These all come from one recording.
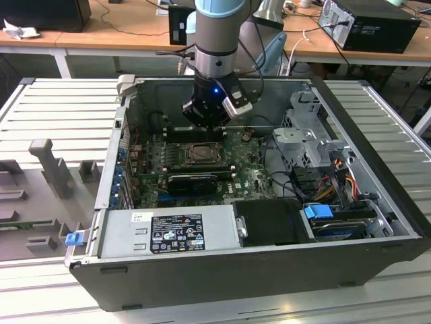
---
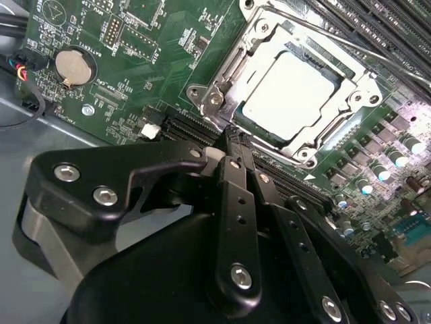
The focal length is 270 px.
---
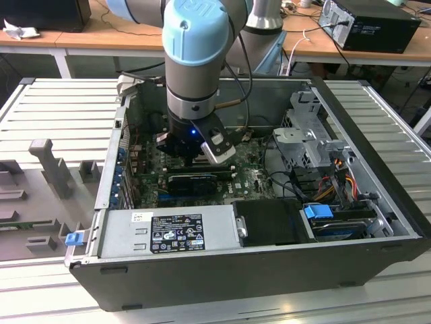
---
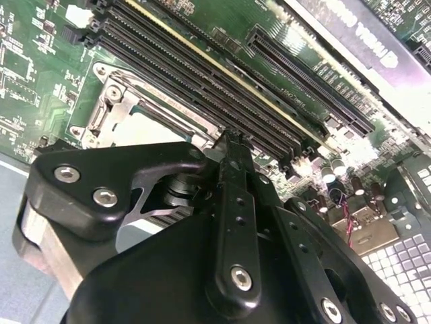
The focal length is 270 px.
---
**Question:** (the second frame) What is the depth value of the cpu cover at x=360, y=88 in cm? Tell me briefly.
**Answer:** 15.2 cm or so.

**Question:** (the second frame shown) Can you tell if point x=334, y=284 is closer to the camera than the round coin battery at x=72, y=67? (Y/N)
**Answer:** Y

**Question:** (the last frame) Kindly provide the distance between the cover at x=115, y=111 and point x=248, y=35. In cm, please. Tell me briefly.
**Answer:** 9.1 cm

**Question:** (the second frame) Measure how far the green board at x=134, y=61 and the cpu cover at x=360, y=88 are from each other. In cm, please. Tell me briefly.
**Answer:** About 13.0 cm, straight-line.

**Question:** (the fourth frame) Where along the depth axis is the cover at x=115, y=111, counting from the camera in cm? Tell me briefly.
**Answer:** That's 16.6 cm.

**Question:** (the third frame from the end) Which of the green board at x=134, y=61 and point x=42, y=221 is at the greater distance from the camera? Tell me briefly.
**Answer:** The more distant is the green board at x=134, y=61.

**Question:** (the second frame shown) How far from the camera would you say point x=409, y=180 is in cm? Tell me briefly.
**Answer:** 19.0 cm, roughly.

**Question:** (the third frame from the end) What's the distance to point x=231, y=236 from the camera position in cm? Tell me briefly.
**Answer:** Point x=231, y=236 sits about 7.4 cm away.

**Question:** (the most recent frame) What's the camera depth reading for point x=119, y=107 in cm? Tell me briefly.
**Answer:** Around 16.3 cm.

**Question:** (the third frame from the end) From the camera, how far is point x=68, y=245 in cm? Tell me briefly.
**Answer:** Close to 6.4 cm.

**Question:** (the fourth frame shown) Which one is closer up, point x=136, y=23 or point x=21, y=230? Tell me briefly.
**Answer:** It looks like point x=21, y=230 is nearer.

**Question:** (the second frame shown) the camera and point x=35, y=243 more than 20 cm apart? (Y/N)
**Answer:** N

